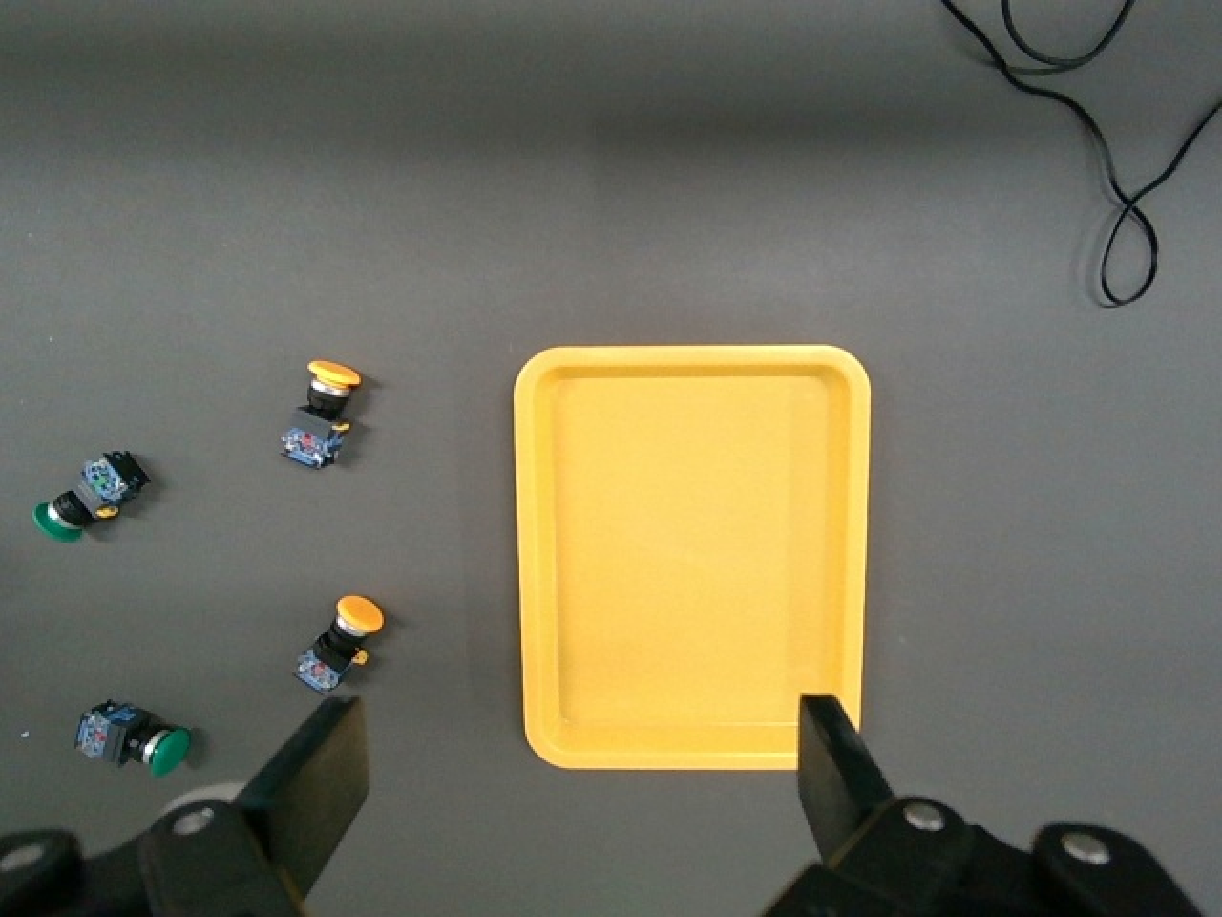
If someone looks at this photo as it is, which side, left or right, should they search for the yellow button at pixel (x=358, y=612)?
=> left
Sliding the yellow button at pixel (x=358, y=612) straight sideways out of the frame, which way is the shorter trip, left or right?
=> left
